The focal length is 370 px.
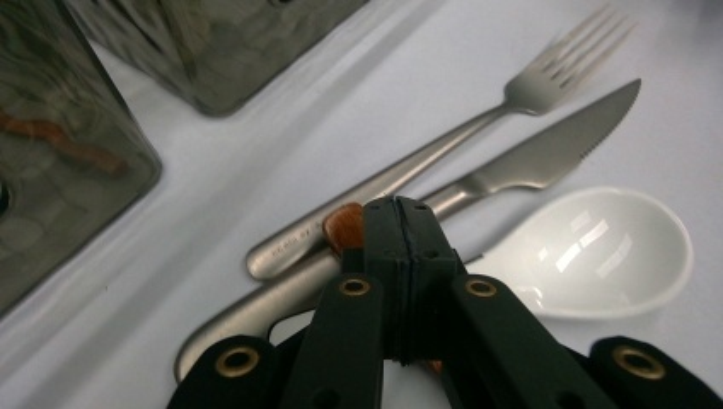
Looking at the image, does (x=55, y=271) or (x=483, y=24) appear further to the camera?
(x=483, y=24)

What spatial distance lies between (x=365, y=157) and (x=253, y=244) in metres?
0.05

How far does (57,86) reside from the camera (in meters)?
0.08

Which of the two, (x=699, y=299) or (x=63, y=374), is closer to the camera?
(x=63, y=374)

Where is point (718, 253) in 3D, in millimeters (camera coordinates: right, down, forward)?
(138, 19, 142)

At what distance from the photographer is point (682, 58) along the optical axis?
19.8cm

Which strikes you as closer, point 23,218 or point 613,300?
point 23,218

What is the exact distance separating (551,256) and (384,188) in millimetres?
62

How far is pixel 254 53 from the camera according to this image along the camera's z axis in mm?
137

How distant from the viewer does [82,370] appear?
102 mm

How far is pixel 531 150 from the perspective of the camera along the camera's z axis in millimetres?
151

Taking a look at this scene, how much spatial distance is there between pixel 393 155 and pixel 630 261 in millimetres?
91

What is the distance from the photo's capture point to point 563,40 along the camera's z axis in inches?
7.63

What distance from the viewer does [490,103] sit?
166 millimetres

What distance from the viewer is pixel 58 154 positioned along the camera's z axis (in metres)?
0.09

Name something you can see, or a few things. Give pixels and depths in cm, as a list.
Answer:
- fork (527, 84): 17.1 cm
- steel knife (555, 144): 15.5 cm
- white ceramic spoon (595, 247): 12.7 cm

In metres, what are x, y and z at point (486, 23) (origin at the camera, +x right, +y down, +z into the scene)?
(0.066, -0.095, 0.193)
